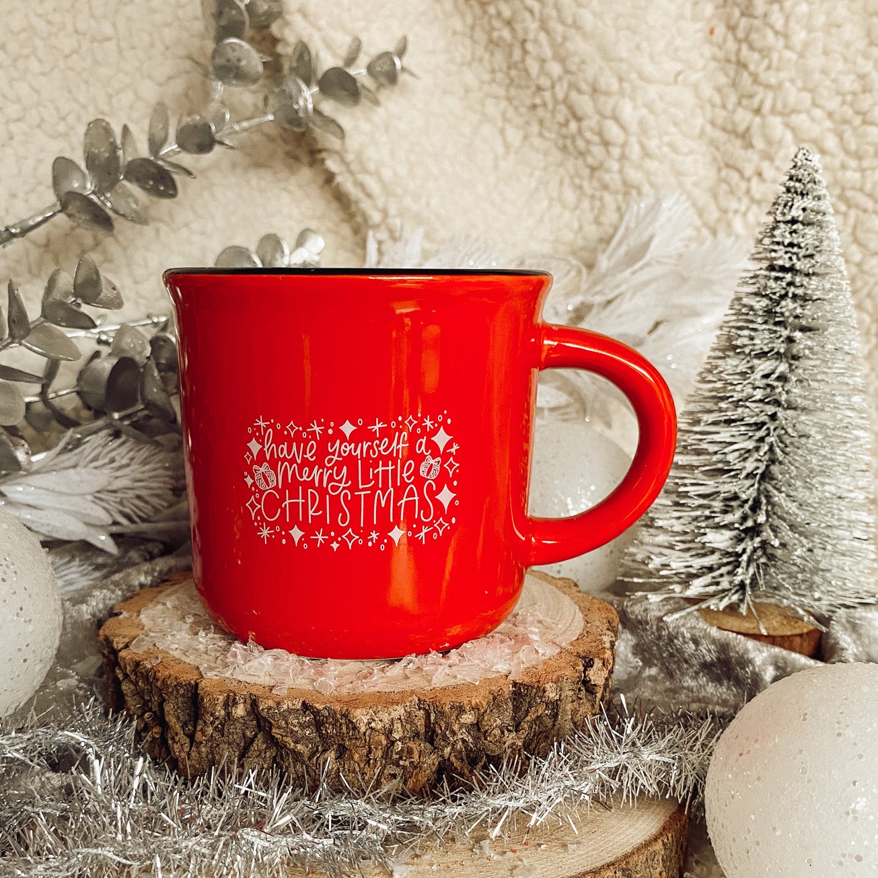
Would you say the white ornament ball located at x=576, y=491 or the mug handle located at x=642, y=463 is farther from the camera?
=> The white ornament ball is the more distant one.
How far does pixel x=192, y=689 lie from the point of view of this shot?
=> That's 35.4 cm.
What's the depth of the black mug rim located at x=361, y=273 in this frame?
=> Depth: 33.2 cm.
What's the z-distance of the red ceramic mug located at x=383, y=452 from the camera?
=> 34.4 cm.
